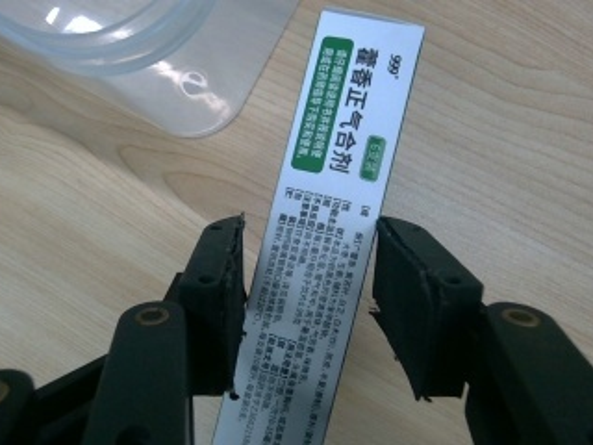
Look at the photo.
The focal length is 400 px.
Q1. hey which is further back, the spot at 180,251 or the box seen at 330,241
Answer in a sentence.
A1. In this photo, of the spot at 180,251 and the box seen at 330,241, the more distant one is the spot at 180,251.

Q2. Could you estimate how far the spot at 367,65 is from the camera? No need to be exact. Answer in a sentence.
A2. The image puts the spot at 367,65 at a depth of 4in.

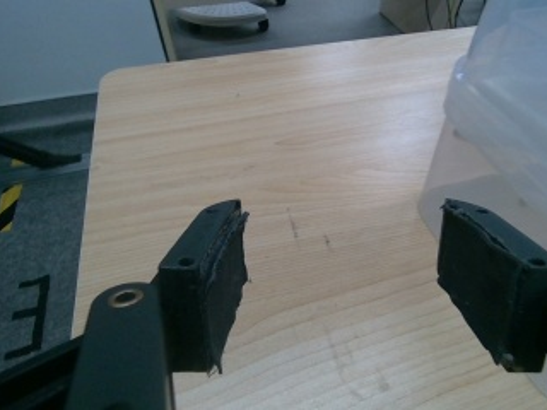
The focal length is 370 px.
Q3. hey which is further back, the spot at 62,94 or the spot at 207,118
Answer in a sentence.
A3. In this photo, of the spot at 62,94 and the spot at 207,118, the more distant one is the spot at 62,94.

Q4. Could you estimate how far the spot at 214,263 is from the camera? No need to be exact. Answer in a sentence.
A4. The image puts the spot at 214,263 at a depth of 3in.

